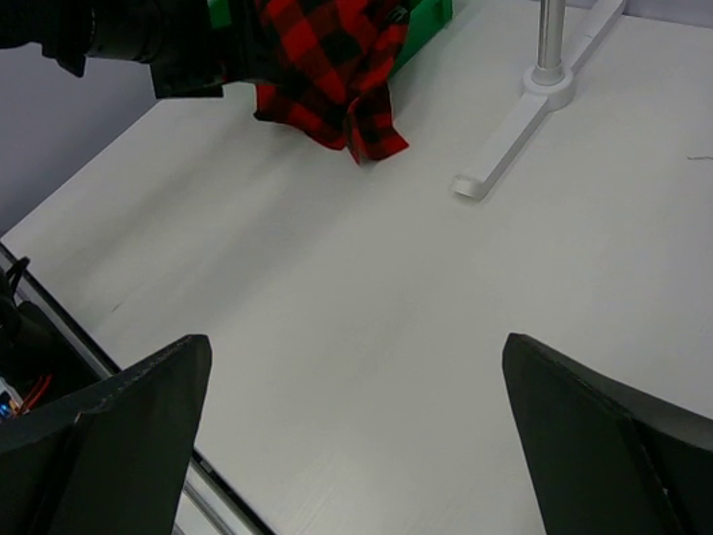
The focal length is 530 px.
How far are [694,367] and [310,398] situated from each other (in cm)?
31.5

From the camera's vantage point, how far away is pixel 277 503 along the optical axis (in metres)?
0.428

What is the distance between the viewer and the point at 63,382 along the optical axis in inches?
21.78

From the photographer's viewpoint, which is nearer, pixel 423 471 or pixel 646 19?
pixel 423 471

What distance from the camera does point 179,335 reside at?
21.98 inches

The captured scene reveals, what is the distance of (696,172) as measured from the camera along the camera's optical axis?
49.8 centimetres

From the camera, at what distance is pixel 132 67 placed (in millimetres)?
825

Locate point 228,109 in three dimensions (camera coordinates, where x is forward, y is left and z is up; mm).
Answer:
(774, 188, 231)

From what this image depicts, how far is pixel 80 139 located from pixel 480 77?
0.606 meters

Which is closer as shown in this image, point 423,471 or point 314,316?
point 423,471

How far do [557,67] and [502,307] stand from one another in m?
0.289

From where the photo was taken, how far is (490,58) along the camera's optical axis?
0.678 meters

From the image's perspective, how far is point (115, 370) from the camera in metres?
0.565

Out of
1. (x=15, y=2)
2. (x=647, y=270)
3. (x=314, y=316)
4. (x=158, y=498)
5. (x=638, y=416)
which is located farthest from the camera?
(x=314, y=316)

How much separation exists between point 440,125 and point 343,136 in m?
0.117

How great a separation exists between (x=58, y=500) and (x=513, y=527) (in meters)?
0.369

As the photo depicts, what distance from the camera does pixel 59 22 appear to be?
383 mm

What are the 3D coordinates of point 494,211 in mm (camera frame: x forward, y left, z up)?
(535, -140, 57)

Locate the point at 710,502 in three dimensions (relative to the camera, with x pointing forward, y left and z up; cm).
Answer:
(6.2, -4.2, -2.8)

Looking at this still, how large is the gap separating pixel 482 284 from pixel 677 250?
0.562 feet

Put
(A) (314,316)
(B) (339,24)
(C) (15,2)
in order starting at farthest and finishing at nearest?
1. (B) (339,24)
2. (A) (314,316)
3. (C) (15,2)

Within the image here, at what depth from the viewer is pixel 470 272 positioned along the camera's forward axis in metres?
0.504
